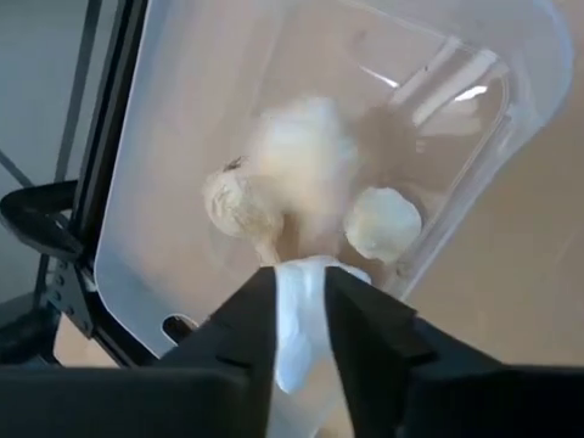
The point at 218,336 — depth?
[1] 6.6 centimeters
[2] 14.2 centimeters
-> 1
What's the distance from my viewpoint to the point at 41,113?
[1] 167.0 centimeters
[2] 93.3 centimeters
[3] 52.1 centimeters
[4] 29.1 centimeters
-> 1
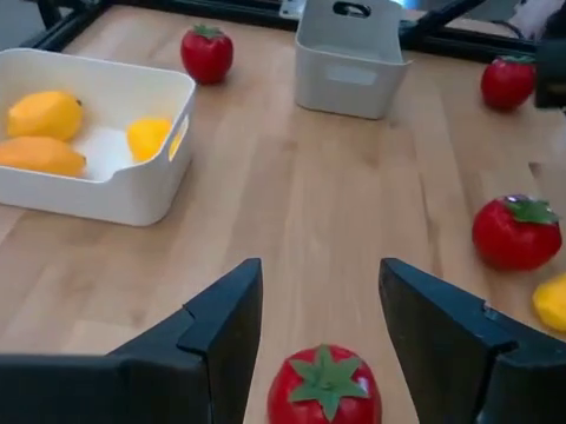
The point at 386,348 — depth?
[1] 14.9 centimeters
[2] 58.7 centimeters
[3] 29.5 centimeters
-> 3
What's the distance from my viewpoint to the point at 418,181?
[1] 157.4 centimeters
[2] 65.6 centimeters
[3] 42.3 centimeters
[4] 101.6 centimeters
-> 3
